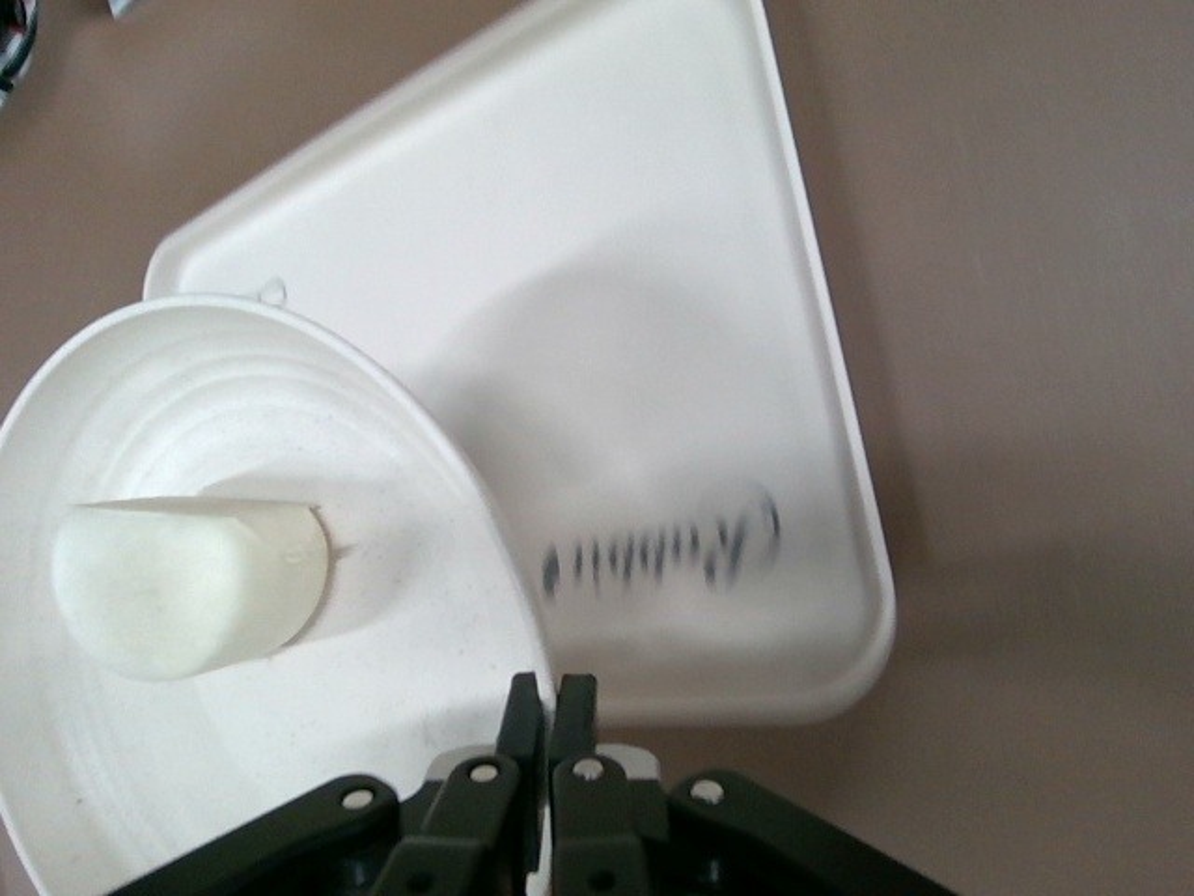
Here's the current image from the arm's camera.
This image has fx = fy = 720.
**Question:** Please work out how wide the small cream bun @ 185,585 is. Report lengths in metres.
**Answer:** 0.042

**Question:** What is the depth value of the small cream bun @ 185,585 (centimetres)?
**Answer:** 16.4

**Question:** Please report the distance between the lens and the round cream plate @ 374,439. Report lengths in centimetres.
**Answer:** 17.7

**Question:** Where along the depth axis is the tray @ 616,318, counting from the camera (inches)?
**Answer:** 9.1

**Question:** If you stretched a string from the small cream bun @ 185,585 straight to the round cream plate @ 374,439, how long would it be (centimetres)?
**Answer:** 5.3

